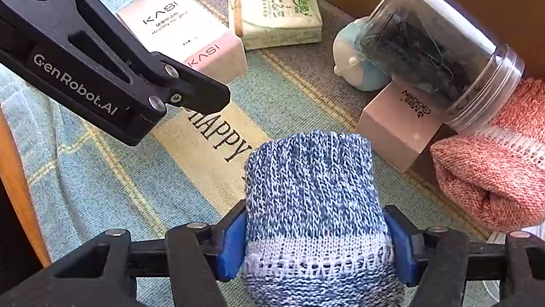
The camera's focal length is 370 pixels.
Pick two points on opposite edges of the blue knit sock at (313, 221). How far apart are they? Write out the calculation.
Physical size ~ 4.4 cm
Opposite edges: (247, 221), (385, 221)
Apparent size = 385 - 247 = 138 px
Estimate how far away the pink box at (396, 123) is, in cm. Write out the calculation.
Physical size ~ 3.9 cm
Opposite edges: (370, 101), (425, 147)
Apparent size = sqrt((425 - 370)**2 + (147 - 101)**2) = 72 px
Depth = focal length * physical size / apparent size = 370 * 3.9 / 72 = 20.0 cm
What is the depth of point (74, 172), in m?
0.194
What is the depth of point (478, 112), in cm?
16.5
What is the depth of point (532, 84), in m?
0.183
